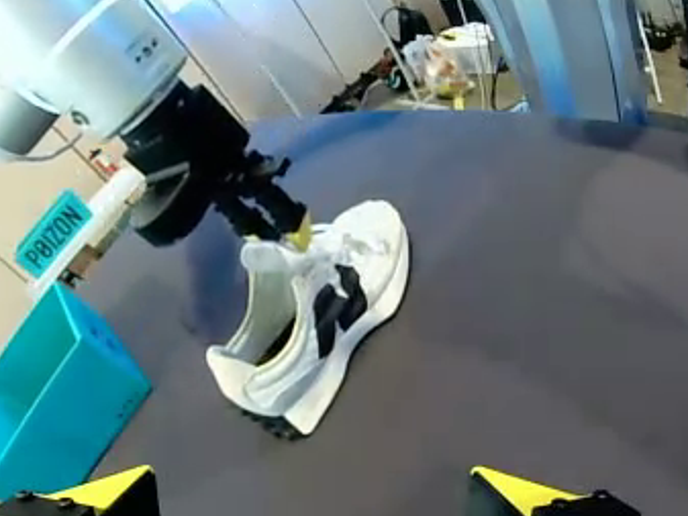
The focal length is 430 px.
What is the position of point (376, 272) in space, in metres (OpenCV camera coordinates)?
(0.034, 0.014, 0.445)

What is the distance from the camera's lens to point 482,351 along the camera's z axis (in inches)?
14.96

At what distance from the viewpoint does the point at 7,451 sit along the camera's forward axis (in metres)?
0.41

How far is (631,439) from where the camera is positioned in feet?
0.85

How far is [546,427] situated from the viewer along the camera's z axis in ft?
0.99

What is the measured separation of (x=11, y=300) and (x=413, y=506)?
2.73 meters

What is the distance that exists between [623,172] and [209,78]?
2.29 m

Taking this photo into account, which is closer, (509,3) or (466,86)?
(509,3)

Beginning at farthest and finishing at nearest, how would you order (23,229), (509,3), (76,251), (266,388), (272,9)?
(272,9)
(23,229)
(76,251)
(509,3)
(266,388)

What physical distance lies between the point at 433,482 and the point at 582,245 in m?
0.28

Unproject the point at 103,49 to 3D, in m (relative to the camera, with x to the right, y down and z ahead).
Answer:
(-0.146, -0.137, 0.219)

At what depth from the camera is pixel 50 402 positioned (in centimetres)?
45.5

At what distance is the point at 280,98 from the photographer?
8.365ft

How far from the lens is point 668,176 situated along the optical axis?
39.9cm

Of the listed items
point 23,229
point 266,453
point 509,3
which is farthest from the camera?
point 23,229

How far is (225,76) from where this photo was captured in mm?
2284

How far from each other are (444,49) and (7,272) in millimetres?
2894

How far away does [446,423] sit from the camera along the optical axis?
34.8cm

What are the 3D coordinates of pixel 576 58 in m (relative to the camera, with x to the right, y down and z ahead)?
(0.475, -0.421, 0.722)

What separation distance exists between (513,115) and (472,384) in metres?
0.44

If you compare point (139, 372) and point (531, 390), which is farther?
point (139, 372)

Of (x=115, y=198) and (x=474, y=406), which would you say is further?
(x=115, y=198)

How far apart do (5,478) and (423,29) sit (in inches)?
122.89
